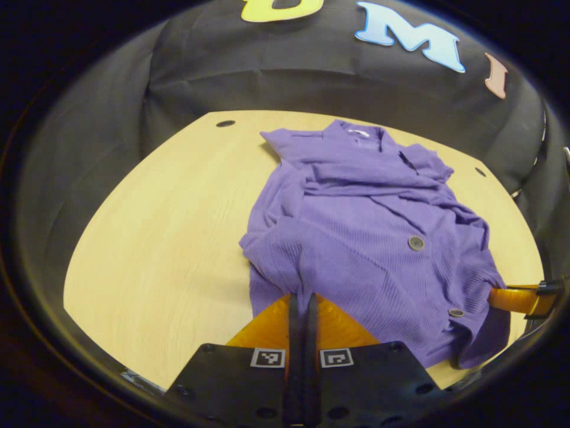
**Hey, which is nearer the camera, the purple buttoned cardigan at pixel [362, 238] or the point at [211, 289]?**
the point at [211, 289]

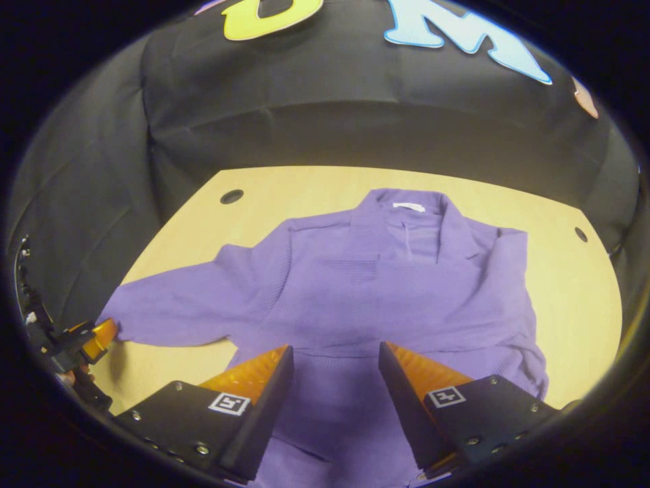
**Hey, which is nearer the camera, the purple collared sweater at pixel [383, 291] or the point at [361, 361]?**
the point at [361, 361]

